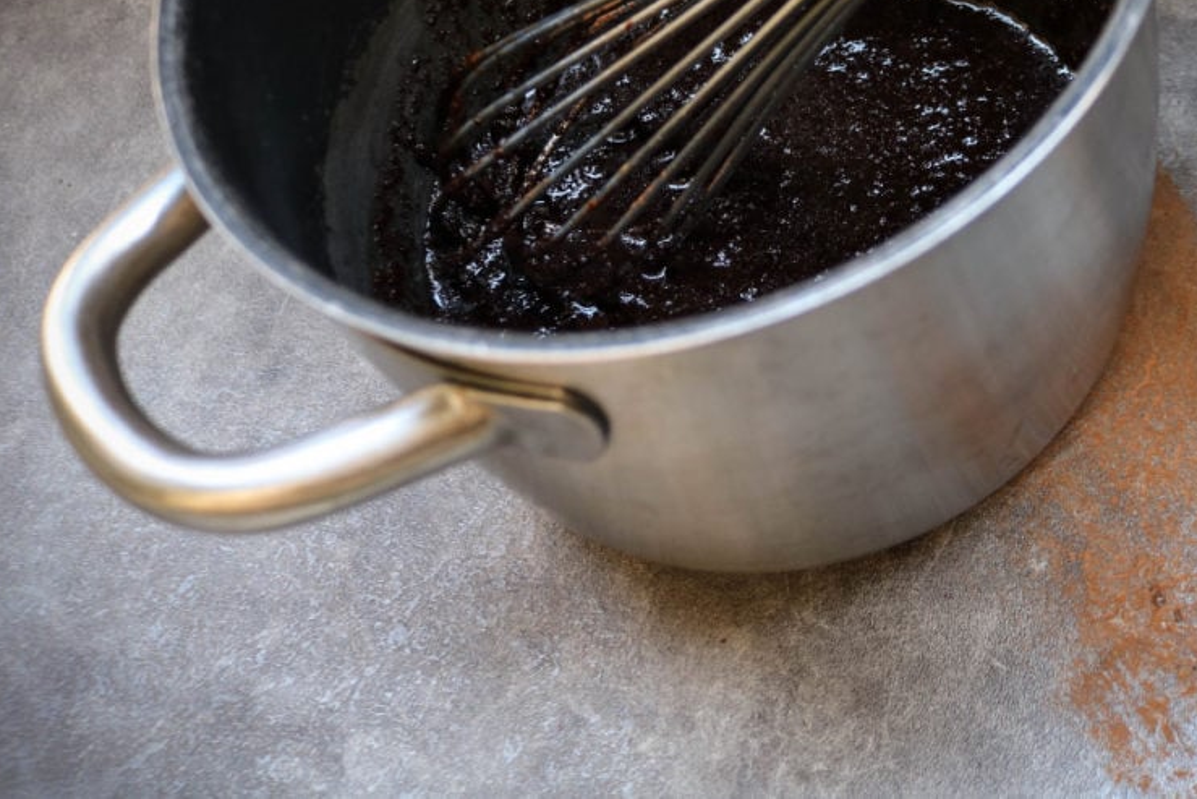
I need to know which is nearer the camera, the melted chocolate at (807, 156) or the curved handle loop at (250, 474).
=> Should be the curved handle loop.
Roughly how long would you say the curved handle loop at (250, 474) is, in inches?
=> I'd guess 3.4 inches.
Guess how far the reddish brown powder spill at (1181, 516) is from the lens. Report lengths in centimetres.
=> It's 43.8 centimetres away.
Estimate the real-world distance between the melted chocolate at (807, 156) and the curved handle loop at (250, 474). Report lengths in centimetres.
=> It's about 15.0 centimetres.
